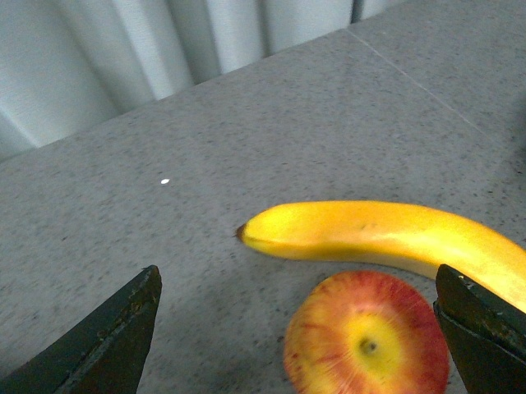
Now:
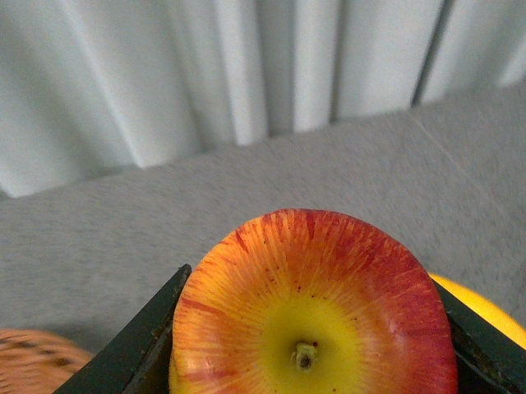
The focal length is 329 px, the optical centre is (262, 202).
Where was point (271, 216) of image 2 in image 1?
moved
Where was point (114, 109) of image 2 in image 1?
out of view
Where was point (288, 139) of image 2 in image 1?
[216, 82]
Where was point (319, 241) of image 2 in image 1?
moved
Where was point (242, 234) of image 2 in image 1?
moved
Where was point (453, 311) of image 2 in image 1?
on the gripper
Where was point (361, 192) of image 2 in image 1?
[309, 127]
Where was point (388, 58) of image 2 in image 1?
out of view
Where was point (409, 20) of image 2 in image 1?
out of view
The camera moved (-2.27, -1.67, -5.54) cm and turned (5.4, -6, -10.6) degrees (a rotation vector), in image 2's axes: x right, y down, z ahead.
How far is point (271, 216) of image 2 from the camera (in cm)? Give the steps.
Same point in image 1: it moved, so can't triangulate
Estimated depth: about 7.2 cm
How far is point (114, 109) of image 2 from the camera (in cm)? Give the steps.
Same point in image 1: out of view, so can't triangulate
Estimated depth: about 32.2 cm
